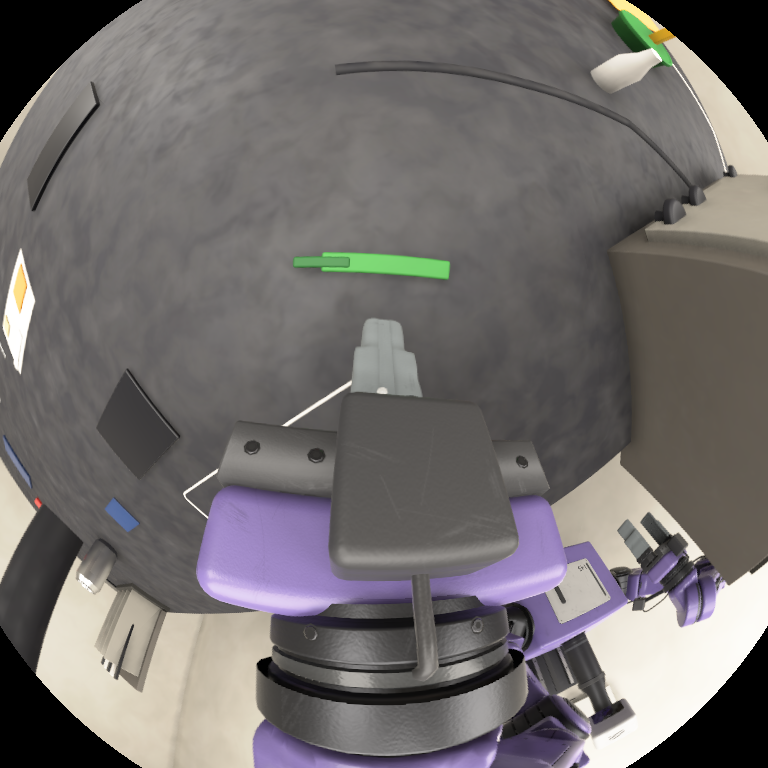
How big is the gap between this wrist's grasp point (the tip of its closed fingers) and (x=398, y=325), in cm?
1.7

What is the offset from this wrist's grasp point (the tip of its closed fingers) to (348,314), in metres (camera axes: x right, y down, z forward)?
(-0.023, -0.024, 0.034)

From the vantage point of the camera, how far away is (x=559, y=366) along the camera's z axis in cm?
22.0

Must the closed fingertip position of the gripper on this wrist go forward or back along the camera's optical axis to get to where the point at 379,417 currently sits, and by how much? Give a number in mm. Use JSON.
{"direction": "back", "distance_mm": 104}

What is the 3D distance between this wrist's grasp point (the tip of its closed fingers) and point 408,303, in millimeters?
51

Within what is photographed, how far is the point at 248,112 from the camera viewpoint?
0.385ft

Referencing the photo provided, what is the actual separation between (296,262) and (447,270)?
0.344 ft

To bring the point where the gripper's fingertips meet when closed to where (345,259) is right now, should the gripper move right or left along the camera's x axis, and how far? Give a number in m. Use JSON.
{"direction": "left", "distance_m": 0.024}

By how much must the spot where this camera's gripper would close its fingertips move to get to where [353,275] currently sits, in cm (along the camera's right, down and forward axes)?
(-1.9, -5.0, 2.4)

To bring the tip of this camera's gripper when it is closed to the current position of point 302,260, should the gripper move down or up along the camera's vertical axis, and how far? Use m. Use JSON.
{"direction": "up", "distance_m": 0.058}

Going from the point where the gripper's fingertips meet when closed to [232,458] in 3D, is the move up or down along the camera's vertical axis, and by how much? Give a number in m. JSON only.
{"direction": "down", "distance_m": 0.045}

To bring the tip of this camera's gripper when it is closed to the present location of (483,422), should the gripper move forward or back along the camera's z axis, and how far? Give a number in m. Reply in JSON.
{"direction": "back", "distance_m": 0.101}

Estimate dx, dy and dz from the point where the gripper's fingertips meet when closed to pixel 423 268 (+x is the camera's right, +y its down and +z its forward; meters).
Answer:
(0.030, -0.055, 0.021)

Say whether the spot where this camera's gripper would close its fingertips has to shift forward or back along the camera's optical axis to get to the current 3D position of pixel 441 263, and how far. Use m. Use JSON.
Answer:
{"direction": "forward", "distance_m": 0.020}

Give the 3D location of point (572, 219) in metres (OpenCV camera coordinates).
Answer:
(0.164, -0.143, 0.168)

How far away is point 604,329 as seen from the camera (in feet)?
0.687

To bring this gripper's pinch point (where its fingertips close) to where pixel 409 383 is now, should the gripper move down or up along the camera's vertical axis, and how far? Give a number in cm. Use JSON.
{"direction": "down", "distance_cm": 2.5}

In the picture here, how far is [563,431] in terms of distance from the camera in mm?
251
